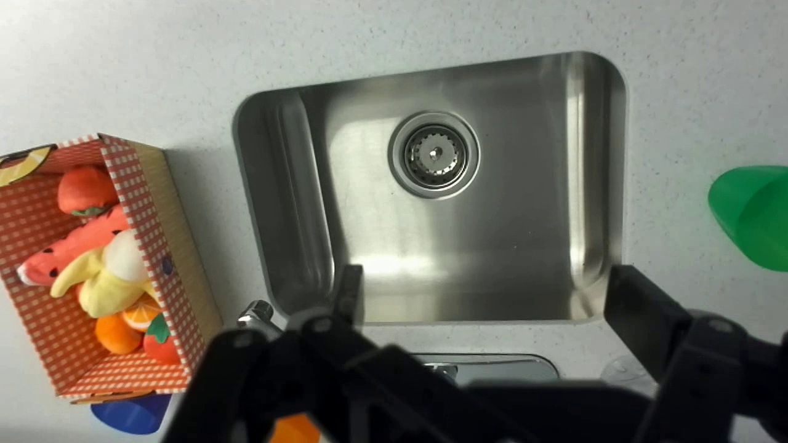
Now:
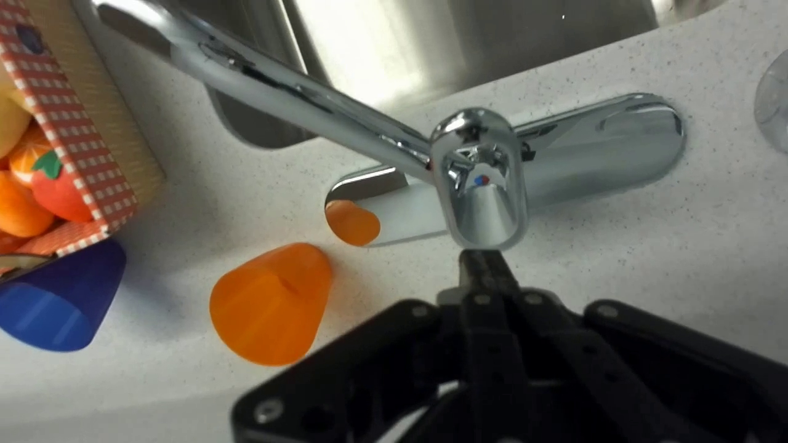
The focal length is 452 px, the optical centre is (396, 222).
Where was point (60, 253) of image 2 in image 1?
[158, 391]
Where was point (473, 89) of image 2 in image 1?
[439, 325]
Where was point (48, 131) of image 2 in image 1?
[172, 330]
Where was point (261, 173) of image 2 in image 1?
hidden
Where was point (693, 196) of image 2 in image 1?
hidden
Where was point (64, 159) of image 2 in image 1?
[178, 346]
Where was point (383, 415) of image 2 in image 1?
on the gripper
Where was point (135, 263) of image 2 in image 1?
hidden
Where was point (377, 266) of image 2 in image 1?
hidden
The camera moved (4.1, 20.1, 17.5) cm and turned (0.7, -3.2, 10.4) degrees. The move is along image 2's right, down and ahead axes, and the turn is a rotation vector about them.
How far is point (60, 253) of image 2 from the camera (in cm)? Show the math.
Same point in image 1: (158, 391)
Lens distortion: small
Corrected for the turn = (158, 391) rotated by (-0.7, 3.2, -10.4) degrees = (222, 430)
Disparity in y = 430 - 253 = 177 px
Pixels from centre = 430 - 222 = 208 px
Depth = (focal length * move down - pixels from centre * move ahead) / disparity = (452 * 20.1 - 208 * 17.5) / 177 = (9085.2 - 3640) / 177 = 5445.2 / 177 = 30.8 cm
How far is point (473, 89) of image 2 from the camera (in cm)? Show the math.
Same point in image 1: (439, 325)
Lens distortion: small
Corrected for the turn = (439, 325) rotated by (-0.7, 3.2, -10.4) degrees = (483, 320)
Disparity in y = 320 - 89 = 231 px
Pixels from centre = 320 - 222 = 98 px
Depth = (focal length * move down - pixels from centre * move ahead) / disparity = (452 * 20.1 - 98 * 17.5) / 231 = (9085.2 - 1715) / 231 = 7370.2 / 231 = 31.9 cm
